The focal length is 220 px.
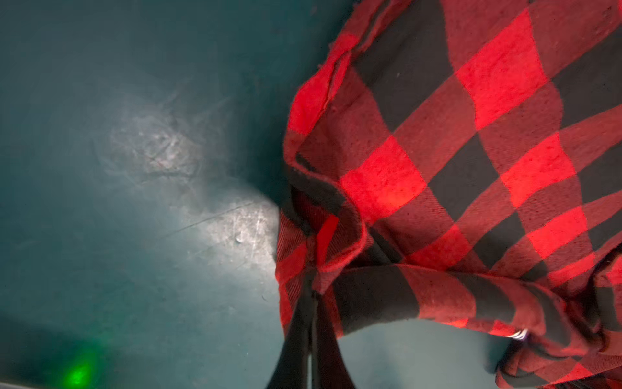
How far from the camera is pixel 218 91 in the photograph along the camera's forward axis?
0.287 ft

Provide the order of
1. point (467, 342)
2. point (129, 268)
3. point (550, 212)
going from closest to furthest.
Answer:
point (129, 268), point (550, 212), point (467, 342)

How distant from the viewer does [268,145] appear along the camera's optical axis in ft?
0.331

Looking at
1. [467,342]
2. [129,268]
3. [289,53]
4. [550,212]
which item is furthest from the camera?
[467,342]

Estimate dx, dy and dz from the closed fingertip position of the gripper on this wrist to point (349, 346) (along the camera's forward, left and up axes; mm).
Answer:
(91, -35, -72)

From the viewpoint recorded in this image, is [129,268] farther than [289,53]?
Yes

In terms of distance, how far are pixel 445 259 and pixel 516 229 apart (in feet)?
0.189

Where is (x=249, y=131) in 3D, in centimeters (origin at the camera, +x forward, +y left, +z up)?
(9.6, 2.6, 2.5)

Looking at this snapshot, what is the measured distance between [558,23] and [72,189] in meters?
0.229

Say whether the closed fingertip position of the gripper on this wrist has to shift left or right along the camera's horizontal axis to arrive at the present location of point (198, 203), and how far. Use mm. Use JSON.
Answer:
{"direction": "left", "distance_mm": 52}

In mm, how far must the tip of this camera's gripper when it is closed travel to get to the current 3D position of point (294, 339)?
24

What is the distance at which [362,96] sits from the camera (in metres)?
0.098

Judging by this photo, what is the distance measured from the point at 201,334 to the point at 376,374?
17.9cm

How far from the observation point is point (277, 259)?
0.118m

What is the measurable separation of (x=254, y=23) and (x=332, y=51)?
3.1 centimetres

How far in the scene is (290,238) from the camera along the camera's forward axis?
11.3 cm

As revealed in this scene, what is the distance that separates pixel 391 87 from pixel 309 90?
3.8 cm

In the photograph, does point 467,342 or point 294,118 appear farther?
point 467,342

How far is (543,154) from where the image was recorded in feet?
0.441

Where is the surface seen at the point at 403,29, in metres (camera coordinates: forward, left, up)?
(0.091, -0.040, 0.063)

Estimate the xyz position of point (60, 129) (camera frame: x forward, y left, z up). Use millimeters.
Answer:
(81, 92, 21)

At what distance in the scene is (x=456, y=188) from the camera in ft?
0.431

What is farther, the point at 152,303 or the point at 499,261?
the point at 499,261

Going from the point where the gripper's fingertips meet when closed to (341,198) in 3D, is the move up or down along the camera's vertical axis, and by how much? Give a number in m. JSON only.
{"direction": "up", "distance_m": 0.048}

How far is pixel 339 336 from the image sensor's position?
10.1cm

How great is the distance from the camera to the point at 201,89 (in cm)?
8.6
